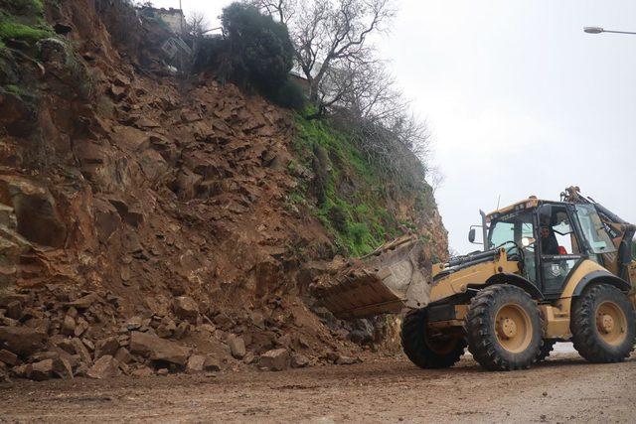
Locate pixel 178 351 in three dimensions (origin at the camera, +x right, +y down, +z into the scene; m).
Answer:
(-2.28, 2.28, 8.92)

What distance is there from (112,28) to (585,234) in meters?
13.0

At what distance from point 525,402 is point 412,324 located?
4403mm

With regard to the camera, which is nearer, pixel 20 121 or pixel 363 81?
pixel 20 121

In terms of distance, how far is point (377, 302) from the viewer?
347 inches

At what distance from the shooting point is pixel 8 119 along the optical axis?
909cm

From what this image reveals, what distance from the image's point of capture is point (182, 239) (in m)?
11.9

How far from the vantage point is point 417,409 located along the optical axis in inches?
214

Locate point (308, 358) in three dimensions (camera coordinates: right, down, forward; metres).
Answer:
(-0.19, 2.95, 10.95)

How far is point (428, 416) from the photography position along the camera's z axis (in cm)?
505

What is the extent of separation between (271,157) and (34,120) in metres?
6.94

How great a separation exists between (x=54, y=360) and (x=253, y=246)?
5864 mm

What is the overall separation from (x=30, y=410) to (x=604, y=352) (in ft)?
28.8

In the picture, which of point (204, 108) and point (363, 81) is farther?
point (363, 81)

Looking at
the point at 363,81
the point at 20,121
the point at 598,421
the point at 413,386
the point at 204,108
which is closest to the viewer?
the point at 598,421

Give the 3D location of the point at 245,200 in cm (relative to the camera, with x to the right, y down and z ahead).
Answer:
(-180, -30, 1364)

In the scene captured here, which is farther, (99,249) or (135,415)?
(99,249)

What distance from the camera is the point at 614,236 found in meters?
10.8

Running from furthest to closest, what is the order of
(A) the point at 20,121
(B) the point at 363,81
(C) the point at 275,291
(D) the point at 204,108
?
(B) the point at 363,81, (D) the point at 204,108, (C) the point at 275,291, (A) the point at 20,121

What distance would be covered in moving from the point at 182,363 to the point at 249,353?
1.70 m

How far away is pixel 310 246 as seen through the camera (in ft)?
45.8

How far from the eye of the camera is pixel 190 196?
43.5ft

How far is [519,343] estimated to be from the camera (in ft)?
29.0
